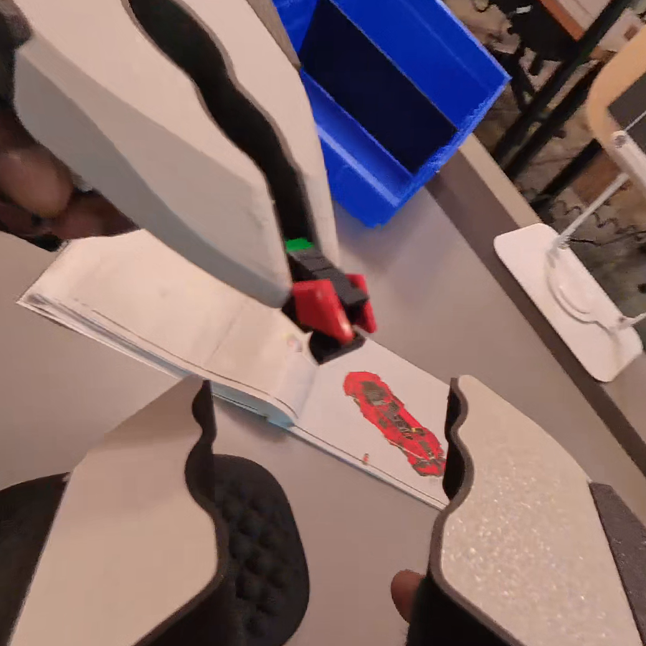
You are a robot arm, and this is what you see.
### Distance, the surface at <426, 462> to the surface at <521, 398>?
0.161 metres

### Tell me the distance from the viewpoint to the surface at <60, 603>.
0.064 metres

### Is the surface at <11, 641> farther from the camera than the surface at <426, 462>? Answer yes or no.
No

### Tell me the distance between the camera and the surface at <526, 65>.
2.974 metres

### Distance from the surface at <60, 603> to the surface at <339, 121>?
0.621 metres

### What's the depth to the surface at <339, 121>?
0.626 metres

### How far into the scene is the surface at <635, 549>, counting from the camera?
0.071 metres

